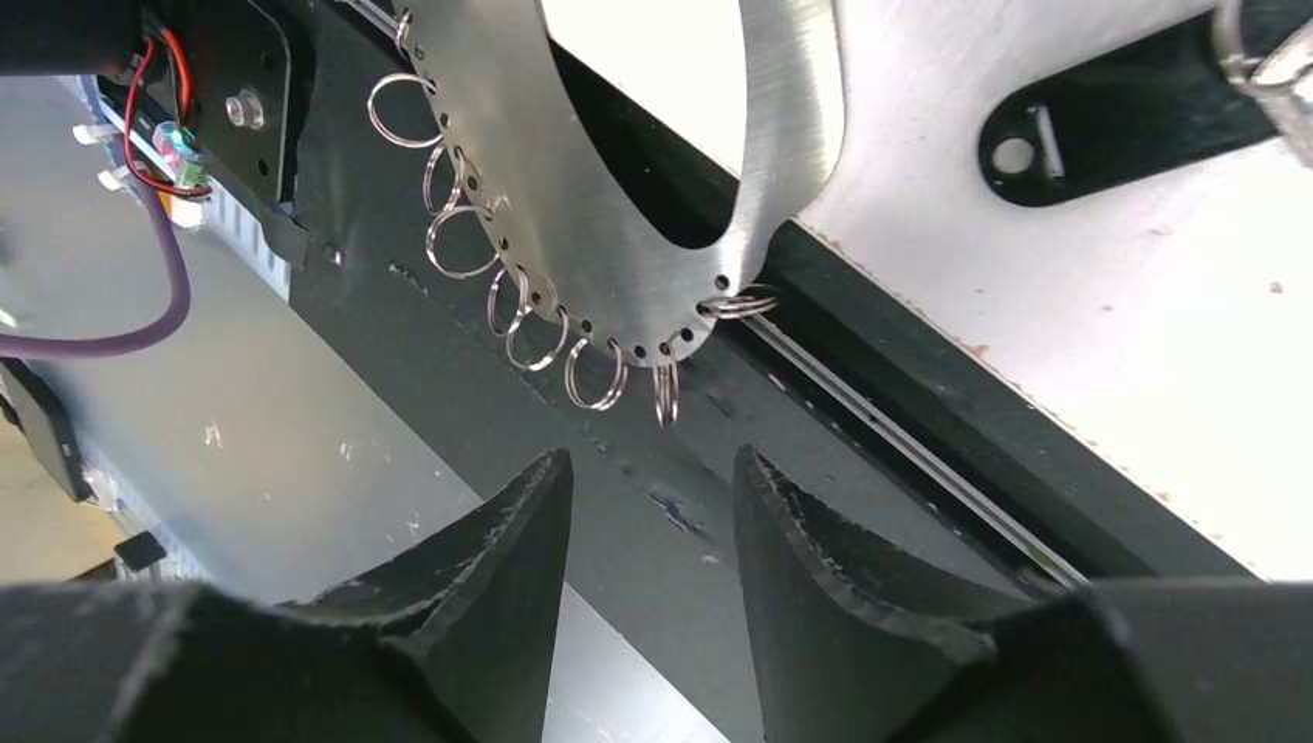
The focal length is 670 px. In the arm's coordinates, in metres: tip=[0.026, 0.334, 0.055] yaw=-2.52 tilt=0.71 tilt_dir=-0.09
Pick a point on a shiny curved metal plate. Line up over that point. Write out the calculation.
Shiny curved metal plate: pixel (630, 282)
Spot straight below the gripper: (732, 391)
Offset right in the picture ≈ -0.031 m
Offset up in the picture ≈ 0.026 m
Picture right, in the arm's axes = (cos(yaw), sin(yaw)) = (cos(-2.52), sin(-2.52)) = (-0.813, -0.582)
Picture up, in the arm's axes = (-sin(yaw), cos(yaw)) = (0.582, -0.813)
Move = offset right × picture right + offset up × picture up = -0.031 × (-0.813, -0.582) + 0.026 × (0.582, -0.813) = (0.040, -0.003) m
New position = tip + move = (0.026, 0.334) + (0.040, -0.003) = (0.066, 0.331) m
Distance to move = √(0.040² + (-0.003)²) = 0.040 m
Lined up to begin with (within 0.02 m)? 0.040 ≥ 0.02, so no
